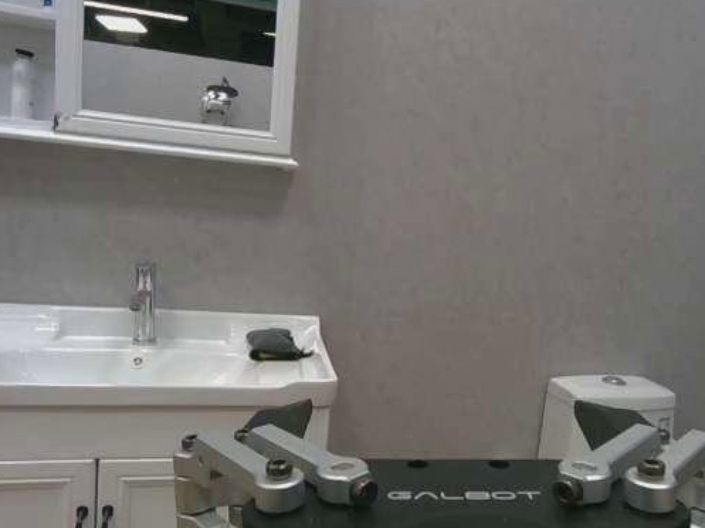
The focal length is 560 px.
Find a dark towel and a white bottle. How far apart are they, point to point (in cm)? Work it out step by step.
Dark towel: at (271, 344), depth: about 116.4 cm
White bottle: at (21, 70), depth: about 107.5 cm
Difference across the image: about 71.9 cm
Depth difference = 116.4 - 107.5 = 8.9 cm
Distance = sqrt(difference across the image^2 + depth difference^2) = sqrt(71.9^2 + 8.9^2) = 72.4 cm
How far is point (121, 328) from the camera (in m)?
1.202
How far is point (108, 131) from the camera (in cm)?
108.4
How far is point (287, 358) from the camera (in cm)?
114.4
